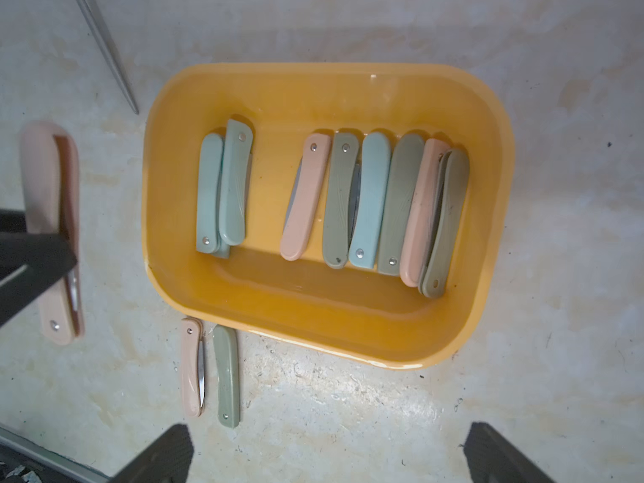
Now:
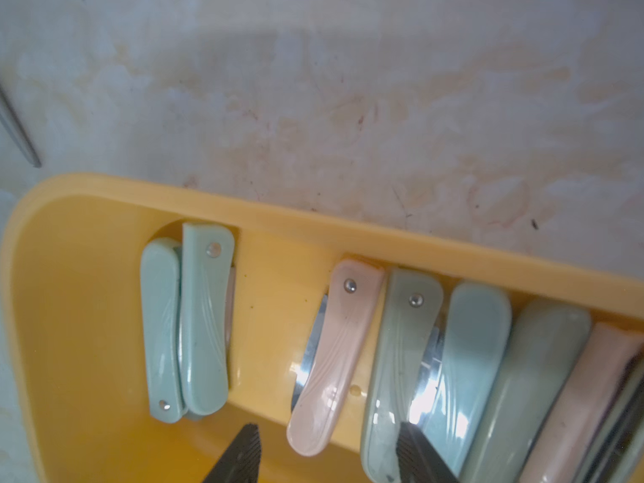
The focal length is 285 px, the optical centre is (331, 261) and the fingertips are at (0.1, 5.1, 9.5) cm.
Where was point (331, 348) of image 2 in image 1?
[304, 186]
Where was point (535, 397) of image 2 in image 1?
[403, 197]
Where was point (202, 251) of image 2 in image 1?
[236, 136]
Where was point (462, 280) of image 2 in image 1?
[366, 135]
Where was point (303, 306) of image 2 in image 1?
[289, 171]
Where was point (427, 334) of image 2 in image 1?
[352, 168]
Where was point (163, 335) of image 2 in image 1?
[210, 189]
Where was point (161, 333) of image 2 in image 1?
[209, 188]
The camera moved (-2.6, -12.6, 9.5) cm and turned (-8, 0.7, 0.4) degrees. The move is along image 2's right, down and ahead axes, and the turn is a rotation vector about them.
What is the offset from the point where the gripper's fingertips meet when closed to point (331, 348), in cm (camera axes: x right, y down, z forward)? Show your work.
Same point in image 1: (304, 186)
Lens distortion: small
Without the rotation = (304, 186) rotated by (8, -0.7, -0.4) degrees = (298, 142)
Shift in y = 142 - 348 = -206 px
Pixels from centre = 142 - 261 = -119 px
Depth = (focal length × move down - pixels from centre × move ahead) / shift = (285 × (-12.6) - (-119) × 9.5) / (-206) = (-3591 - (-1130.5)) / (-206) = -2460.5 / (-206) = 11.9 cm
Right of the camera ≈ 0.0 cm
Down from the camera ≈ 3.4 cm
Offset = (right, down, depth) - fingertips = (0.0, 3.4, 11.9) - (0.1, 5.1, 9.5) = (-0.1, -1.7, 2.4) cm
Would the fingertips close on that exact spot? no
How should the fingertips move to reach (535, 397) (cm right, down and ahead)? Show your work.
Same point in image 1: (403, 197)
Lens distortion: small, but non-square pixels can throw off triangulation
Depth by eye ≈ 10.5 cm
Right of the camera ≈ 7.5 cm
Down from the camera ≈ 4.7 cm
Offset = (right, down, depth) - fingertips = (7.5, 4.7, 10.5) - (0.1, 5.1, 9.5) = (7.4, -0.4, 1.0) cm
Would the fingertips close on that exact spot? no
